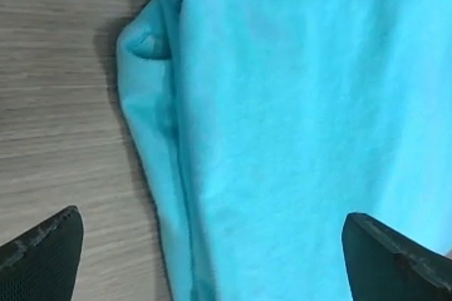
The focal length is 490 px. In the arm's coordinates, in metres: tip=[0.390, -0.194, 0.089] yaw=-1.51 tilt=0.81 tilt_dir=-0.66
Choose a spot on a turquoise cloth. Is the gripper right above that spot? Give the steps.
Turquoise cloth: at (296, 79)
Going straight down, the gripper lands at: (118, 158)
Offset right in the picture ≈ 0.079 m
Offset up in the picture ≈ 0.029 m
Picture right, in the arm's axes = (cos(yaw), sin(yaw)) = (cos(-1.51), sin(-1.51)) = (0.061, -0.998)
Picture up, in the arm's axes = (-sin(yaw), cos(yaw)) = (0.998, 0.061)
Move = offset right × picture right + offset up × picture up = 0.079 × (0.061, -0.998) + 0.029 × (0.998, 0.061) = (0.034, -0.077) m
New position = tip + move = (0.390, -0.194) + (0.034, -0.077) = (0.424, -0.271) m
Distance to move = √(0.034² + (-0.077)²) = 0.084 m
Lined up (within 0.02 m)? 0.084 ≥ 0.02, so no
